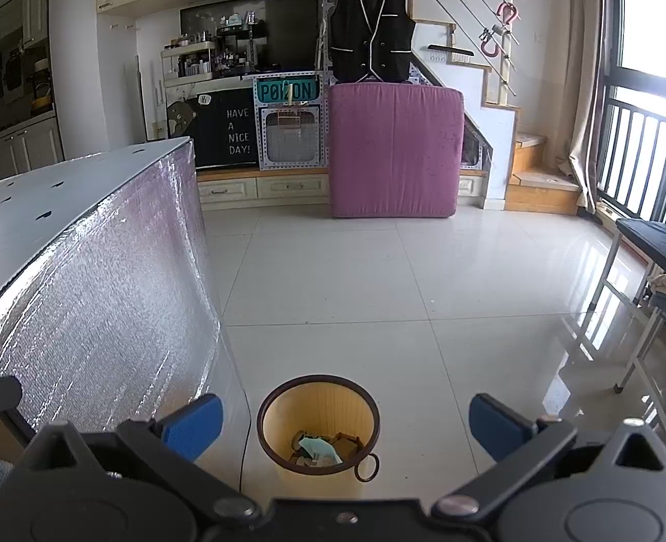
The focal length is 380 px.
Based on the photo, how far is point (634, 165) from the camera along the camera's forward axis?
73.51 inches

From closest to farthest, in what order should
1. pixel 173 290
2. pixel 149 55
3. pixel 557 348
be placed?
pixel 173 290 → pixel 557 348 → pixel 149 55

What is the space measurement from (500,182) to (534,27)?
4.325 ft

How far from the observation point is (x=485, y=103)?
6.580 ft

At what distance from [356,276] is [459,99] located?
113.8cm

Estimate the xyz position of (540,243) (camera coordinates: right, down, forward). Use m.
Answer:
(1.165, -0.175, 1.937)

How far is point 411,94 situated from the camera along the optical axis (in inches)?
72.73

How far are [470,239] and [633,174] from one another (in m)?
1.325

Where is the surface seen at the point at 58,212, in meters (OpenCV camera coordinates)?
(-0.356, -0.083, 0.400)

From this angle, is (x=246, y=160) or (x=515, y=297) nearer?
(x=515, y=297)

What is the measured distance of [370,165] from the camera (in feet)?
6.595

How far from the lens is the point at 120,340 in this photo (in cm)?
44.6

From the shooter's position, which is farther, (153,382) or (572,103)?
(572,103)

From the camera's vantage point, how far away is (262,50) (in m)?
2.201

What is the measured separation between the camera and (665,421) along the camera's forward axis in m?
0.700

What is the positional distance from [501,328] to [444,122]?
1.170 meters

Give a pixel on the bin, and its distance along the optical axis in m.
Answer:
(319, 421), 0.862 m

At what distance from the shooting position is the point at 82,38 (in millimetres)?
1726
